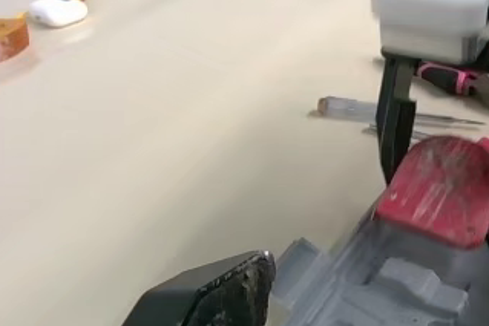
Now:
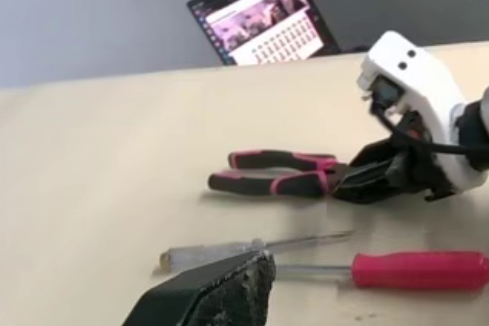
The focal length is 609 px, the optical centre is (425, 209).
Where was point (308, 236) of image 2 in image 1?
[447, 116]
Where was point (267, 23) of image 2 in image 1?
out of view
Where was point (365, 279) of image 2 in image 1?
hidden
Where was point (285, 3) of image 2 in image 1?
out of view
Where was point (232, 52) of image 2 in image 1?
out of view
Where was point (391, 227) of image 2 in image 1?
out of view
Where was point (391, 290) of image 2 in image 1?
out of view
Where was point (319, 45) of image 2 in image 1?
out of view
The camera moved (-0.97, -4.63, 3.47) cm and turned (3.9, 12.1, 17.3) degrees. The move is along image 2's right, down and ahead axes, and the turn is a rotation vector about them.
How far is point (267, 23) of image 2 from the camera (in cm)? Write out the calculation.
In image 1: out of view, so can't triangulate
Estimated depth ≈ 99.9 cm
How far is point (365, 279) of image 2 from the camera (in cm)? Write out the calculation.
In image 1: hidden, so can't triangulate
Estimated depth ≈ 36.7 cm
